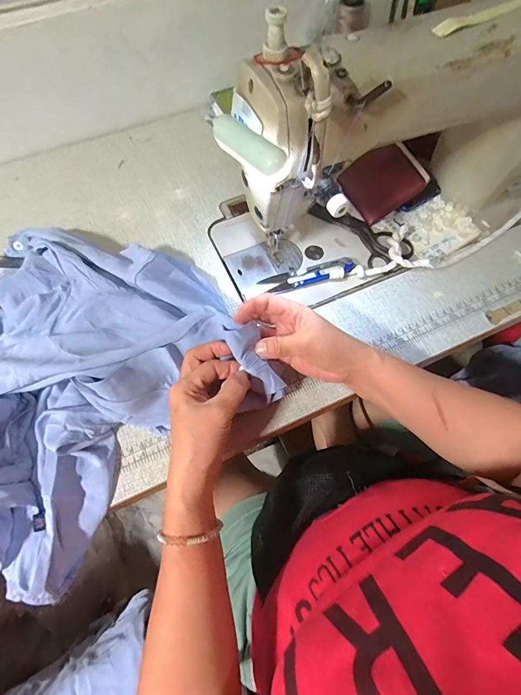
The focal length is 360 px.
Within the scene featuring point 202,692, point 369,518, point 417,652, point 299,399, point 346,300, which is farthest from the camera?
point 346,300

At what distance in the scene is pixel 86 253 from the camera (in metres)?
0.404

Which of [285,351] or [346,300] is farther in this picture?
[346,300]

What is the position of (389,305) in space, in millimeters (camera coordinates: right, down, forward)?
(159, -52, 436)

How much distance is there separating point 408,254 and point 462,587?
14.83 inches

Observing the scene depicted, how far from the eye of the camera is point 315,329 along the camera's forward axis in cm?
33.7

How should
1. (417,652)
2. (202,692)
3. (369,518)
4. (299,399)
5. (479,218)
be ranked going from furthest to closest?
(479,218) > (299,399) > (369,518) > (202,692) > (417,652)

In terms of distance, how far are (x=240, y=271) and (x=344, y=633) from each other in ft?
1.223

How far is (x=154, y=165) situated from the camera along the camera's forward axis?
537 mm

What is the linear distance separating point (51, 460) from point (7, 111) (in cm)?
50.3

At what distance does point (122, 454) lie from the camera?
362 millimetres

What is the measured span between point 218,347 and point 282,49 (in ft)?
0.804

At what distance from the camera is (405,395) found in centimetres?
34.5

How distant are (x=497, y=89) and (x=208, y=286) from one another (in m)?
0.346

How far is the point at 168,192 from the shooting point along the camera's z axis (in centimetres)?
51.8

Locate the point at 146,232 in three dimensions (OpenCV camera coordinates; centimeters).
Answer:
(-15.7, -15.9, 48.9)

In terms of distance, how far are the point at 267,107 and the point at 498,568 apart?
35.0 centimetres

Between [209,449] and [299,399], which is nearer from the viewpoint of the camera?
[209,449]

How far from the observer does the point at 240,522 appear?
0.506m

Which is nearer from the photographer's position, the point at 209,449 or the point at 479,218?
the point at 209,449

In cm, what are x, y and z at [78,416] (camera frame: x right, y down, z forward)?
(-17.5, 6.7, 34.1)

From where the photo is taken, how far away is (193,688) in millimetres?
254

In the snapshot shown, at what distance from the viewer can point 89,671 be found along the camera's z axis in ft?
1.667
